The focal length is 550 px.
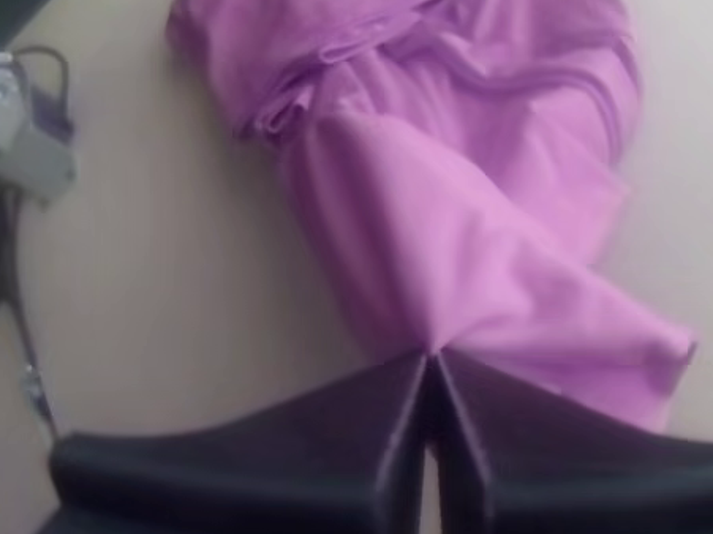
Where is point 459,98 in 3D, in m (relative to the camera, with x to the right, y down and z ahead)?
(0.051, -0.084, 0.260)

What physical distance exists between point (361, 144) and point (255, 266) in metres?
0.191

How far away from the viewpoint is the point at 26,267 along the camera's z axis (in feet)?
1.376

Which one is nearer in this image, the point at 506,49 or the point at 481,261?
the point at 481,261

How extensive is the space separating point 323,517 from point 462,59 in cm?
25.8

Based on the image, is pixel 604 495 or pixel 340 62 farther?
pixel 340 62

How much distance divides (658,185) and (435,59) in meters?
0.135

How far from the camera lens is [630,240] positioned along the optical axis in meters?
0.248

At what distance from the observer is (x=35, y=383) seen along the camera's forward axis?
381 mm

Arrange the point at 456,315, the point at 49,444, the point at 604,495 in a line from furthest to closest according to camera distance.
the point at 49,444
the point at 456,315
the point at 604,495

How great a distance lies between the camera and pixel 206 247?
343mm

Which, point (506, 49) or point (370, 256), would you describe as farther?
point (506, 49)

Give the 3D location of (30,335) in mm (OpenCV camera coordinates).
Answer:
(-278, 62, 399)

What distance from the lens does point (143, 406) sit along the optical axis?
33.7 cm

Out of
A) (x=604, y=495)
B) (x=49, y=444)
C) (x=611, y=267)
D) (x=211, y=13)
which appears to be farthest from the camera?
(x=49, y=444)

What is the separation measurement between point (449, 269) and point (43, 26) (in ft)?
2.060

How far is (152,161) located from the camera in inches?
15.04

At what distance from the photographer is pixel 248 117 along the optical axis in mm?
287

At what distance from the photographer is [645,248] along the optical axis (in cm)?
24.4

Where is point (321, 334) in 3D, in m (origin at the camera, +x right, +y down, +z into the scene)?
(-0.020, 0.037, 0.300)

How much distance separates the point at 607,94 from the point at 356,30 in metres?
0.134

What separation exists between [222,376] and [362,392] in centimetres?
25.9

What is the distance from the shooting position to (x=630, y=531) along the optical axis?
36 mm
